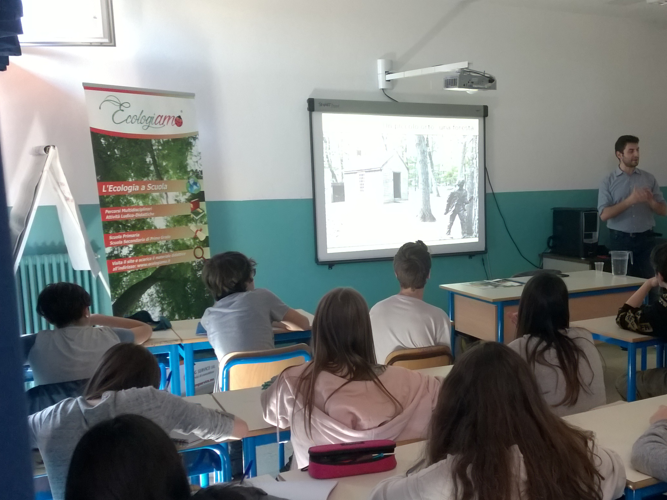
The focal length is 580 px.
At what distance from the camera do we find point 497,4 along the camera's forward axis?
18.1ft

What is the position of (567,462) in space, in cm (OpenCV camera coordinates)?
(48, 44, 118)

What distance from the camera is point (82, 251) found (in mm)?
4033

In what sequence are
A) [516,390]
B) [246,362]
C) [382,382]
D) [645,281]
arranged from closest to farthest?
[516,390] < [382,382] < [246,362] < [645,281]

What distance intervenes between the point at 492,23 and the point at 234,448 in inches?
181

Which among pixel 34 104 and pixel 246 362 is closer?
pixel 246 362

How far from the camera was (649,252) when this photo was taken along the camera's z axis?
16.9 feet

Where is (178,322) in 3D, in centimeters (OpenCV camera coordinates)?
(-99, 46, 380)

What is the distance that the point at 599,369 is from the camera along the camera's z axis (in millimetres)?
2102

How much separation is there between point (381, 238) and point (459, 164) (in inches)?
42.4

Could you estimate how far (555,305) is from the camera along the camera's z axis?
81.3 inches

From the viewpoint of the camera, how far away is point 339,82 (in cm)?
499

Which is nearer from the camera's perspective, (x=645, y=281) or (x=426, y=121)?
(x=645, y=281)

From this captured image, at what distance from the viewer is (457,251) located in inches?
220

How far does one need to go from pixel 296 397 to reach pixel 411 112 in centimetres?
394

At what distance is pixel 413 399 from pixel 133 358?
0.87 metres

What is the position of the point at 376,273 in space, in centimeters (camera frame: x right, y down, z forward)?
(40, 22, 532)

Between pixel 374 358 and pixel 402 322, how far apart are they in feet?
2.89

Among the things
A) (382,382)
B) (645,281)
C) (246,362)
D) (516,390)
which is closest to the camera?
(516,390)

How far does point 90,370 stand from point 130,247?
69.5 inches

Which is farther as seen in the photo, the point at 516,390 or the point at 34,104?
the point at 34,104

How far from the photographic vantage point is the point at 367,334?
1908 mm

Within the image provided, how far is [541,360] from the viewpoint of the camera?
6.62 ft
